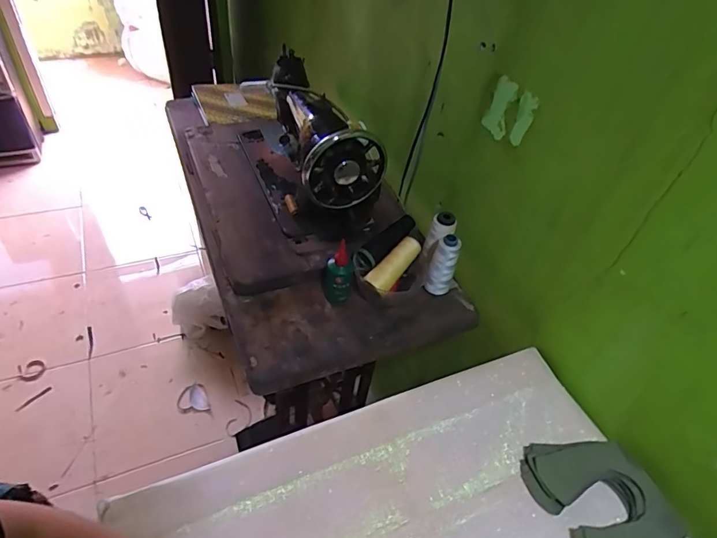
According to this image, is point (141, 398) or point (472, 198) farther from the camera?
point (141, 398)

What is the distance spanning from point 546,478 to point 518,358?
175 millimetres

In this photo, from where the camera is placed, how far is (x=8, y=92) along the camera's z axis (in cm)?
199.2

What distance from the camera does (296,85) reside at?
885mm

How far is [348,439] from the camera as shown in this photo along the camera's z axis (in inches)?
22.94

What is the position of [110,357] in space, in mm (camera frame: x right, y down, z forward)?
(-811, 290, 1505)

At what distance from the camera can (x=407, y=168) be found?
0.934 meters

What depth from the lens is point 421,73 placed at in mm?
933

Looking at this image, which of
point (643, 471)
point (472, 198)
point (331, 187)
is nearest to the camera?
point (643, 471)

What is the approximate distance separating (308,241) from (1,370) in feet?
4.039

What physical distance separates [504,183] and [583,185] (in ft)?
0.536

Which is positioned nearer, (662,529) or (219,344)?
(662,529)

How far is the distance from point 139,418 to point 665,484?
1299 mm

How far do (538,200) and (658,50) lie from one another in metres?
0.236

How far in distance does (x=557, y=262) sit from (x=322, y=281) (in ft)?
1.199

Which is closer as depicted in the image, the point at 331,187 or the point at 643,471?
the point at 643,471

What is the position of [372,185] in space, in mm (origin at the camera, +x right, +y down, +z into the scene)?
(24, -141, 771)

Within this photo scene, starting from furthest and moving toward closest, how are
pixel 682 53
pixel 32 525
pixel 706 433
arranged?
1. pixel 706 433
2. pixel 682 53
3. pixel 32 525

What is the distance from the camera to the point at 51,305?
5.275ft

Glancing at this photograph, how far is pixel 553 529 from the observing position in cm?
53.8

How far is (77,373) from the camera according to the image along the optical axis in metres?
1.461

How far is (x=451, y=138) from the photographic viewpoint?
83.9 cm

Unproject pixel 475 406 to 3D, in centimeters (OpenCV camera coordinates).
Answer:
(16.1, 18.9, 63.1)
